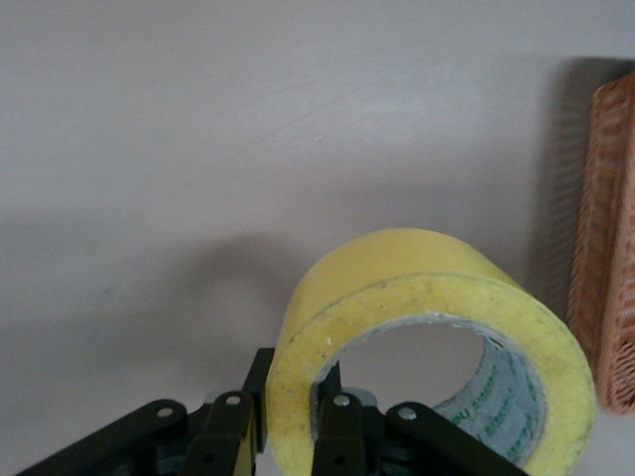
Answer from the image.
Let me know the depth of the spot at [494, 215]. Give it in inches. About 13.8in.
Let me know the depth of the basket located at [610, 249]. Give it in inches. About 13.1in.
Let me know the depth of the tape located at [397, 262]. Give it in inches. About 4.9in.
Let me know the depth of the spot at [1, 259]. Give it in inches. About 9.4in.
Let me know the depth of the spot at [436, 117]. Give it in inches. About 12.4in.
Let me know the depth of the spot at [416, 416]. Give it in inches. About 4.3in.
